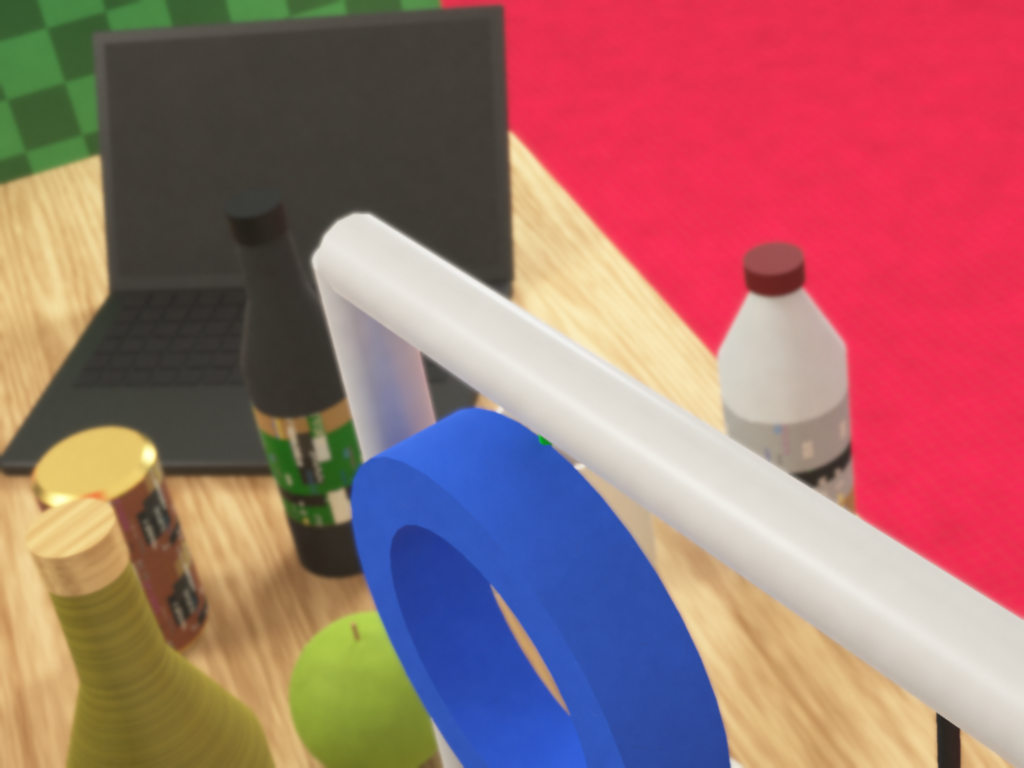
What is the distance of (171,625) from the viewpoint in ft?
3.133

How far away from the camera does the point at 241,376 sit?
116.5 cm

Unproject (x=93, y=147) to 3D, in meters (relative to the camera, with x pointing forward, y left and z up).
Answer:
(1.499, 0.358, 0.202)

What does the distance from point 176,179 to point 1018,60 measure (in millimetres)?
1974

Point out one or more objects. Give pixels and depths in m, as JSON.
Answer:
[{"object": "bottle", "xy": [296, 387], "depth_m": 0.924}]

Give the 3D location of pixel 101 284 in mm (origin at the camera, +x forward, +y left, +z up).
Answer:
(1322, 309, 75)

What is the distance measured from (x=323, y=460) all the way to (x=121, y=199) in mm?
411

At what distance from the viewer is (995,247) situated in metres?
2.440

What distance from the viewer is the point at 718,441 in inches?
12.22

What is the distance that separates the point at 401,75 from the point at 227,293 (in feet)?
0.656

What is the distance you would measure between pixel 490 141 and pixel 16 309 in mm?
387

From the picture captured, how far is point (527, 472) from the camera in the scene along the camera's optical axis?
357mm

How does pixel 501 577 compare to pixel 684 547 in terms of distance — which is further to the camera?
pixel 684 547

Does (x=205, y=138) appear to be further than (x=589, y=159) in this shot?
No

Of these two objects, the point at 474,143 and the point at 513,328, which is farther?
the point at 474,143

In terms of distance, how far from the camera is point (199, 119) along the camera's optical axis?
1.256 m

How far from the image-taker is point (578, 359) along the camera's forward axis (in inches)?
13.28

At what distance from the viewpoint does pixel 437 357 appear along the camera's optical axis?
1.200ft
